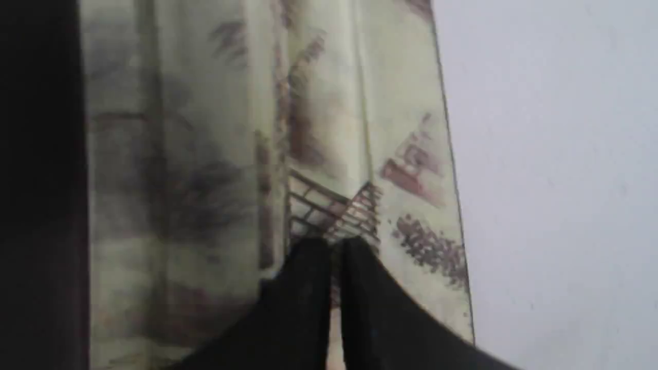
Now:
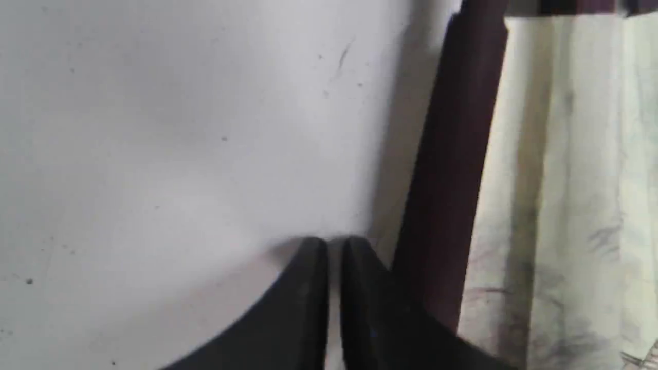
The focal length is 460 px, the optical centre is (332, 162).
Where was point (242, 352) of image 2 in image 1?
on the gripper
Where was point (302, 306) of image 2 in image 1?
on the gripper
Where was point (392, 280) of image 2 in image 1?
on the gripper
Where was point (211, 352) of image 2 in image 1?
on the gripper
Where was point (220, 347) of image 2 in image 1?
on the gripper
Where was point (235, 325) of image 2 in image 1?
on the gripper
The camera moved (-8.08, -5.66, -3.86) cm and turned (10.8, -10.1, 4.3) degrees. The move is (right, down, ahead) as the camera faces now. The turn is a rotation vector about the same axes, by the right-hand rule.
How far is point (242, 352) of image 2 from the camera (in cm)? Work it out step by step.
Same point in image 1: it moves with the camera, so can't triangulate
Depth ≈ 6.4 cm
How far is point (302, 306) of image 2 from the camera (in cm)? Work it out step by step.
Same point in image 1: it moves with the camera, so can't triangulate
Depth ≈ 8.0 cm
